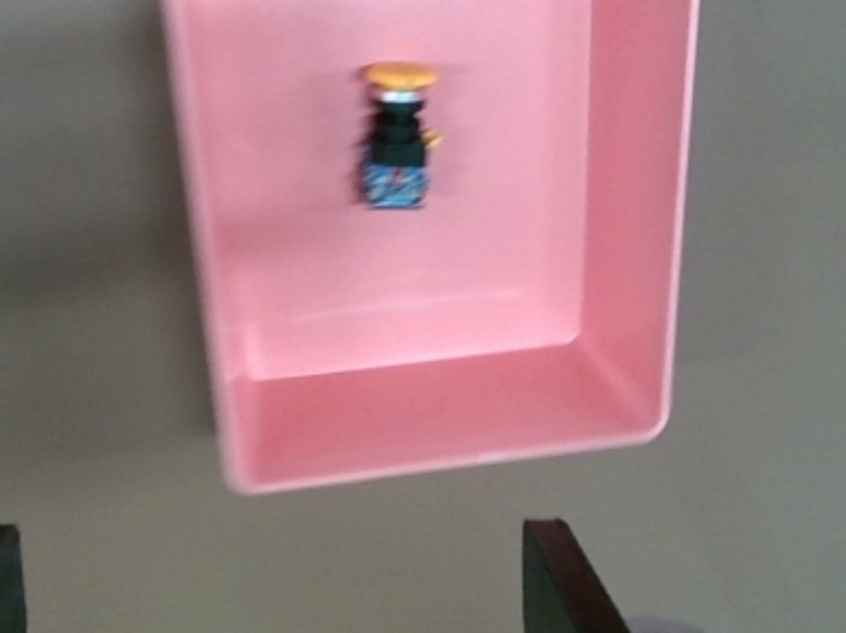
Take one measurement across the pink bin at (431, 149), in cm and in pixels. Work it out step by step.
Real size ≈ 24.7 cm
Edges: (185, 166), (688, 132)
Size in pixels = √((688 − 185)² + (166 − 132)²) = 504 px
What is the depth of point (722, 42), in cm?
49.8
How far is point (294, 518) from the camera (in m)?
0.582
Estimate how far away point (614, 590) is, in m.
0.636
